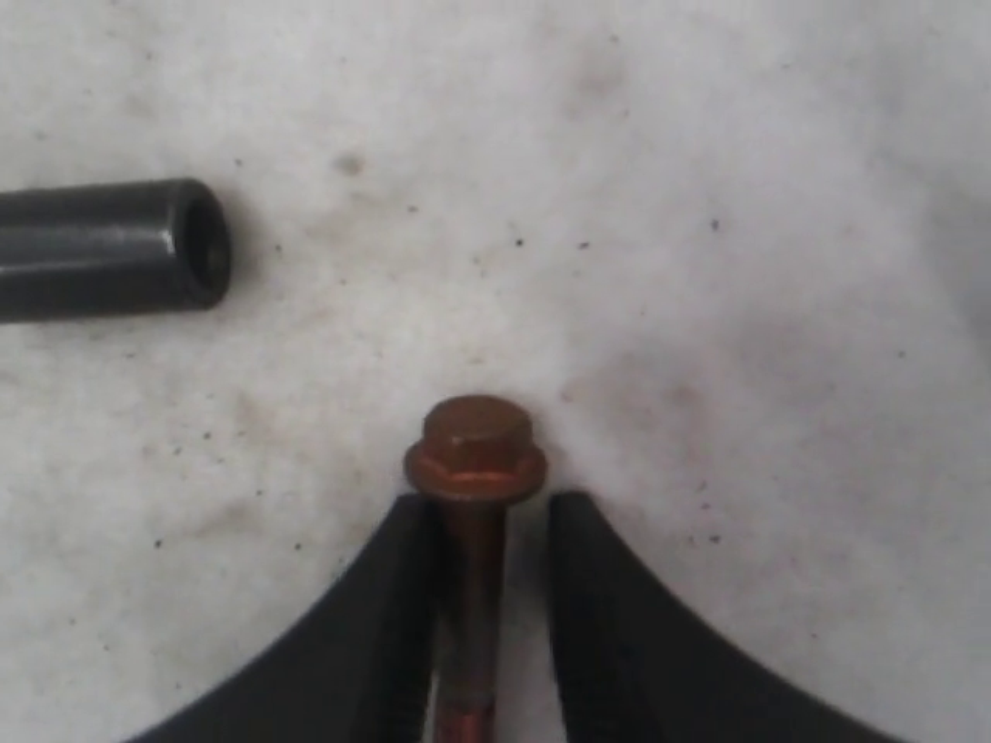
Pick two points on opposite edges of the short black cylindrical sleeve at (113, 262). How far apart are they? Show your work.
Actual span ≈ 1.6 cm
Edges: (108, 185), (118, 315)
Apparent span = √((118 − 108)² + (315 − 185)²) = 130 px
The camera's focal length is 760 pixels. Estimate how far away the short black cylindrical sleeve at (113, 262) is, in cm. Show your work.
Distance = focal length × actual span ÷ apparent span = 760 × 1.6 ÷ 130 = 9.4 cm
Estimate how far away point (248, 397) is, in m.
0.113
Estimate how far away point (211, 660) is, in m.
0.124
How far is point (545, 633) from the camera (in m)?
0.120
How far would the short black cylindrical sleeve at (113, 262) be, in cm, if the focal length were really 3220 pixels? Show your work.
Distance = focal length × actual span ÷ apparent span = 3220 × 1.6 ÷ 130 = 39.6 cm
